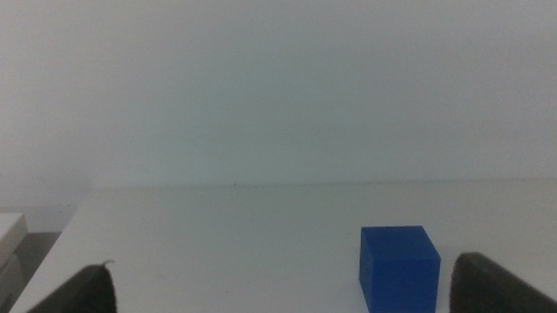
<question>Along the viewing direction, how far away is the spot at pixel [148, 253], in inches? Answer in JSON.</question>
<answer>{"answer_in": 20.5}</answer>
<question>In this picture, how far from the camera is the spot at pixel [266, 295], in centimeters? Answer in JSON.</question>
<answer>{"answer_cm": 45.9}</answer>
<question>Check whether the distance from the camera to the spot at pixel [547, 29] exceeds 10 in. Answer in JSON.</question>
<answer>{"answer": true}</answer>
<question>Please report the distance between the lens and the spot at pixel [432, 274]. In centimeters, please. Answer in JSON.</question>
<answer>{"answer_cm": 41.8}</answer>
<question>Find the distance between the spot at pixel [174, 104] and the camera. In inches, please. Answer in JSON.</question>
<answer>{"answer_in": 24.4}</answer>
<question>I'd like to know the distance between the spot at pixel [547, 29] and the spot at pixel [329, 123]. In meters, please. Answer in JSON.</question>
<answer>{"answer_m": 0.250}</answer>
